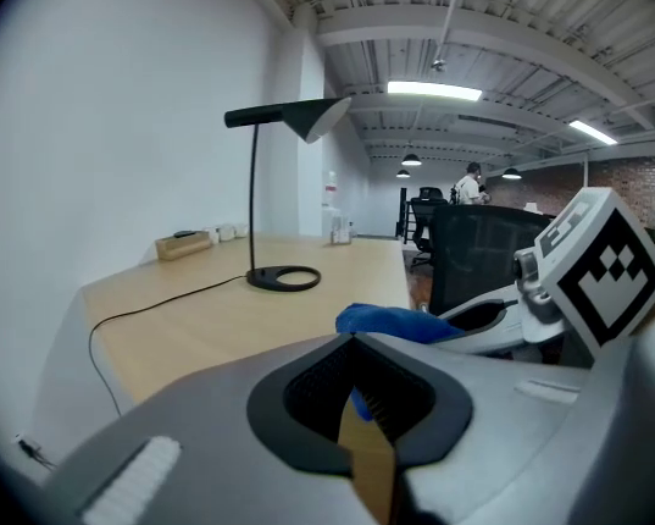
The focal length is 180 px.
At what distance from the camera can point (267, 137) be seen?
1.27m

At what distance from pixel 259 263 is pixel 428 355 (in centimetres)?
65.5

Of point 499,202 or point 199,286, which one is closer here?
point 199,286

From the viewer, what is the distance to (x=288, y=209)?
4.684ft

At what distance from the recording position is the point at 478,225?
0.51m

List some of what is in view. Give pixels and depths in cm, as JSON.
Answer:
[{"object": "cloth", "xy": [397, 324], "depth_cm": 15.5}]

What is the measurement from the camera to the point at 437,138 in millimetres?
3455

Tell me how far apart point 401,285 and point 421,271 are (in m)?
2.39

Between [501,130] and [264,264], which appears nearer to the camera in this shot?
[264,264]

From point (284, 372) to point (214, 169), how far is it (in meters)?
1.22

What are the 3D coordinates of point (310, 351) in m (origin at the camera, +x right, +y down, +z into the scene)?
(-0.009, 0.045, 0.091)

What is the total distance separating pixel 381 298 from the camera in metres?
0.41

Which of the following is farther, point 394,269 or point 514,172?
point 514,172

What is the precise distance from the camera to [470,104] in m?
2.01

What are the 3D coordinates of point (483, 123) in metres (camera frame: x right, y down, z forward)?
(3.043, -2.730, 2.290)

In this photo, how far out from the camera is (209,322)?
33.1 cm

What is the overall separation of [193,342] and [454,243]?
73.4cm

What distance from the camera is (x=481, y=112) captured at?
6.598 feet
